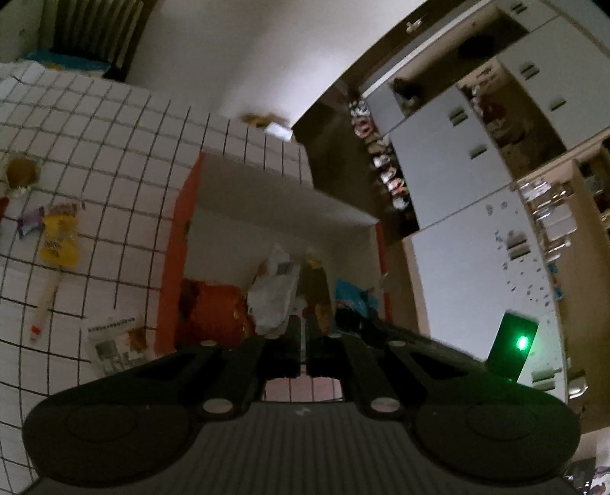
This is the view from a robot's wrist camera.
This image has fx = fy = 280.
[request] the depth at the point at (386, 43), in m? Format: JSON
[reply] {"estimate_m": 2.15}
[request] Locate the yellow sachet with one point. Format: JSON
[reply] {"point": [58, 243]}
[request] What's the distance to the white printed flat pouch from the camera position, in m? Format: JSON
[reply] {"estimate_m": 0.25}
